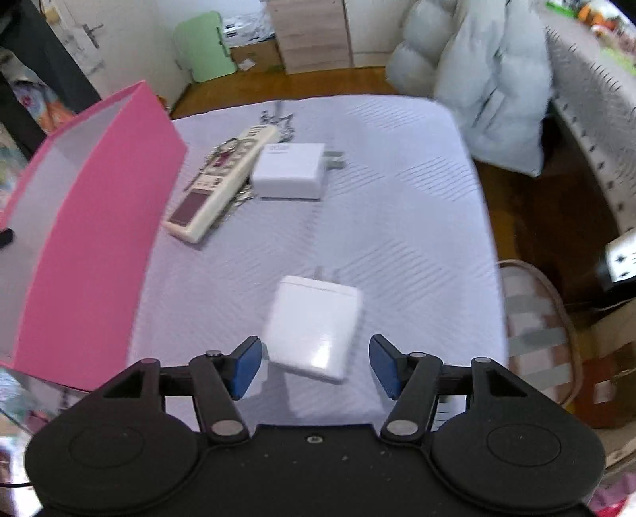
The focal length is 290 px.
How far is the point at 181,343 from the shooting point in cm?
20.8

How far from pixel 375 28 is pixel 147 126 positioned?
1792 millimetres

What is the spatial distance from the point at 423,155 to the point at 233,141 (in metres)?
0.185

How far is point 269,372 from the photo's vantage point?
188mm

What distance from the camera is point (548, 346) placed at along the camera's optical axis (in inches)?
27.46

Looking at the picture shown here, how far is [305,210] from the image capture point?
0.785 feet

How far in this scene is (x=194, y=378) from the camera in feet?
0.263

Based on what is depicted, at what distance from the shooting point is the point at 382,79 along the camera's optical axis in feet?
4.897

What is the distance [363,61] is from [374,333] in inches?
78.25

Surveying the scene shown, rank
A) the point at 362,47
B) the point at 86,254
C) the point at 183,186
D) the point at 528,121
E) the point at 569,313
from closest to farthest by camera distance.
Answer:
the point at 86,254 → the point at 183,186 → the point at 528,121 → the point at 569,313 → the point at 362,47

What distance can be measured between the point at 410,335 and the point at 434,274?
0.048 meters

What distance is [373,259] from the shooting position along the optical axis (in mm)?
210

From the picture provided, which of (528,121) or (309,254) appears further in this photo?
(528,121)

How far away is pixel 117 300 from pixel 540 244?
1046 mm

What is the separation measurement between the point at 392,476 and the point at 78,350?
209 millimetres

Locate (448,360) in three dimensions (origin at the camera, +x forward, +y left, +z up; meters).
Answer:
(0.170, -0.085, -0.053)

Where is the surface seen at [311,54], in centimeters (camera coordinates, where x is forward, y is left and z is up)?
(152.3, 2.2, 142.7)

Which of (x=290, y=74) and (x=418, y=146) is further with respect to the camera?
(x=290, y=74)

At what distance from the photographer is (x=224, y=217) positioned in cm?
25.1

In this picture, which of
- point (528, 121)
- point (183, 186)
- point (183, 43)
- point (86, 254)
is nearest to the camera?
point (86, 254)

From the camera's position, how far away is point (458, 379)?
0.085m

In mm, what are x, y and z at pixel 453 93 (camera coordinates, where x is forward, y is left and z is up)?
(518, -310, 409)

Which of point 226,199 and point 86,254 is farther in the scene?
point 226,199
